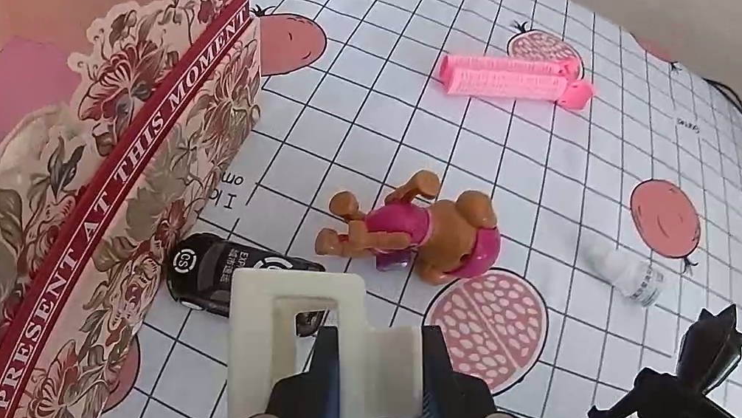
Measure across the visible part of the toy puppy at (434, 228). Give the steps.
Actual span ≈ 7.7 cm
Edge pixels: (330, 201), (499, 245)
Apparent span = √((499 − 330)² + (245 − 201)²) = 175 px
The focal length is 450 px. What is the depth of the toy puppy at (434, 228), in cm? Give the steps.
Depth = focal length × actual span ÷ apparent span = 450 × 7.7 ÷ 175 = 19.8 cm
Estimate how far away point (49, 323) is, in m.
0.113
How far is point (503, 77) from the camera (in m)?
0.262
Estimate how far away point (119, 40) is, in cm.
11.0
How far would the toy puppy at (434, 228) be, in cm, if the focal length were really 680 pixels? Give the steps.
Depth = focal length × actual span ÷ apparent span = 680 × 7.7 ÷ 175 = 29.9 cm
